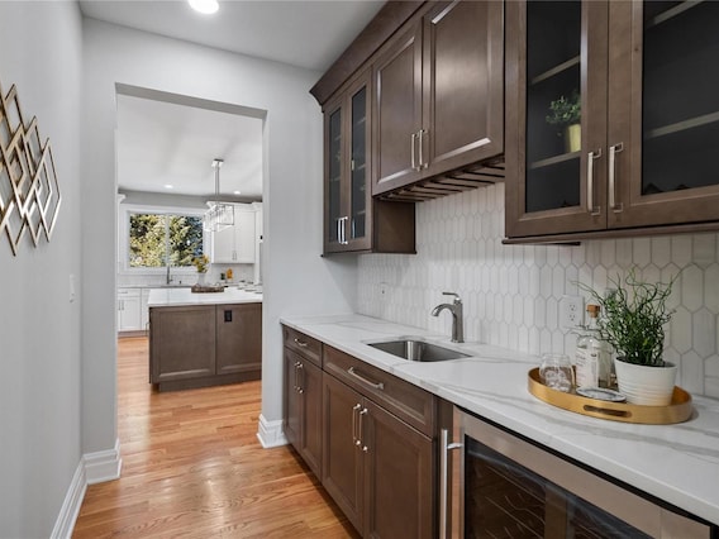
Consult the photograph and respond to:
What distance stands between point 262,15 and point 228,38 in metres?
0.36

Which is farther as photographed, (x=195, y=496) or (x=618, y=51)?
(x=195, y=496)

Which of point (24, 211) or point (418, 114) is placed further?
point (418, 114)

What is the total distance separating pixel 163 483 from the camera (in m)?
2.27

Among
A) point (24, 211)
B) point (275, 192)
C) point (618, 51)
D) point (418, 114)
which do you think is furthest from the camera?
point (275, 192)

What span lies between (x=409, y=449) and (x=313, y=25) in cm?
240

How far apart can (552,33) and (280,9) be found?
162 centimetres

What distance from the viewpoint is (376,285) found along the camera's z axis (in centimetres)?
288

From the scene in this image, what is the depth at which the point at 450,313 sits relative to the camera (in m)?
2.22

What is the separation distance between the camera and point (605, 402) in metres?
1.00

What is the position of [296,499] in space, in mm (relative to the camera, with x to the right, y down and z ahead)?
(-349, 1267, 2163)

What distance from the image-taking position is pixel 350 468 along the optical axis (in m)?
1.86

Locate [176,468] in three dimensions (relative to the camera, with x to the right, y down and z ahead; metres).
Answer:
(-1.16, 1.26, 2.45)

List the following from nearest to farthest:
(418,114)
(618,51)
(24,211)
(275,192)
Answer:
(618,51), (24,211), (418,114), (275,192)

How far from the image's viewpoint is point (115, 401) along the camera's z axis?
7.83ft

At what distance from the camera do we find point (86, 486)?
87.4 inches

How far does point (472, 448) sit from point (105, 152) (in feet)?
8.30

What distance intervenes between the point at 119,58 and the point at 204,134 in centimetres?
200

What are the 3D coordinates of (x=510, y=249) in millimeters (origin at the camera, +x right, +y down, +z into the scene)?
(678, -88, 1810)

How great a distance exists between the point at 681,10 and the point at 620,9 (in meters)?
0.13

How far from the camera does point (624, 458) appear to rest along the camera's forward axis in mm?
794

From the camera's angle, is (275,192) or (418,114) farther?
(275,192)

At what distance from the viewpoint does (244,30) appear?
2432mm
